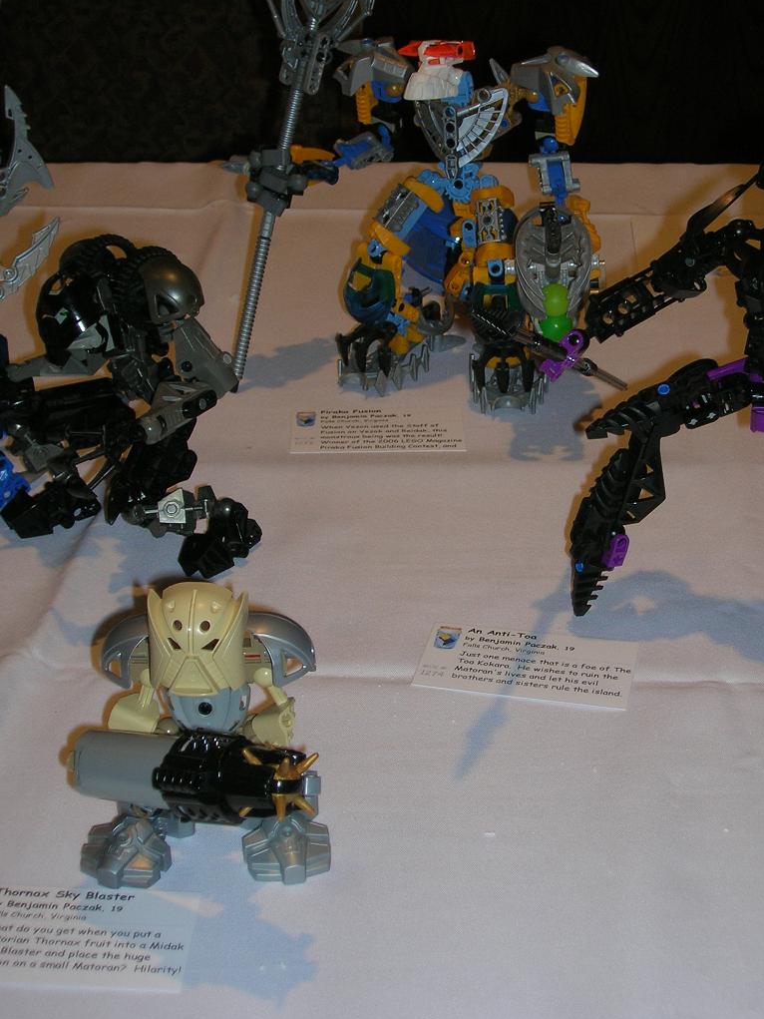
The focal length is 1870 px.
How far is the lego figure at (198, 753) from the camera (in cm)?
65.2
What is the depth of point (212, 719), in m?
0.621
